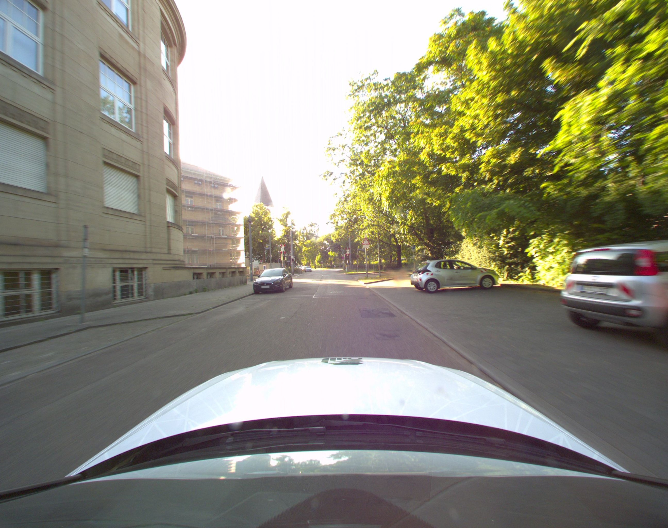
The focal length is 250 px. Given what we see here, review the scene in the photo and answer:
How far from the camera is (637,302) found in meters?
3.72

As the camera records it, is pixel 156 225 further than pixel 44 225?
Yes

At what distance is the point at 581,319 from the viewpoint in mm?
4917

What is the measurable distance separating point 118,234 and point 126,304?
9.45 feet

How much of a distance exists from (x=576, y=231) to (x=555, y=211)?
4.39ft

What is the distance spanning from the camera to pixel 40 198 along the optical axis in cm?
775

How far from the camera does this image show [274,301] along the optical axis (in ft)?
36.8

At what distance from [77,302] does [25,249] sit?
83.4 inches

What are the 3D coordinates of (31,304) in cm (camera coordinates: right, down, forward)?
(-1065, 144, 867)

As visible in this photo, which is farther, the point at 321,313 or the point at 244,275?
the point at 244,275

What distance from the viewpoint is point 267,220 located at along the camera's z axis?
60474 millimetres

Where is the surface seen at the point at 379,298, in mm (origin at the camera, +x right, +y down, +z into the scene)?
(1781, 1557, 10892)

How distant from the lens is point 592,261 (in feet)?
15.3

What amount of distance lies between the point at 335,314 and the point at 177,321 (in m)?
4.91

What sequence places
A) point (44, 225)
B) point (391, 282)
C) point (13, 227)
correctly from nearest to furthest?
1. point (13, 227)
2. point (44, 225)
3. point (391, 282)

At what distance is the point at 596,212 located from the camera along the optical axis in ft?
23.1

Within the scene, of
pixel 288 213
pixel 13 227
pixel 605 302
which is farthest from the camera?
pixel 288 213

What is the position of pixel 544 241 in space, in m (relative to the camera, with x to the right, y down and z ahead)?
(8.77, -0.90, 10.66)

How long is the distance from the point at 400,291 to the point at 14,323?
13.3 m

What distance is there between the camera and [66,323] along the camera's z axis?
721 cm

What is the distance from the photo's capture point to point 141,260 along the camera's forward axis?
1112 centimetres

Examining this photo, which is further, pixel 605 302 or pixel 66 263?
pixel 66 263

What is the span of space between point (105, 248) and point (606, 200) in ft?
54.9
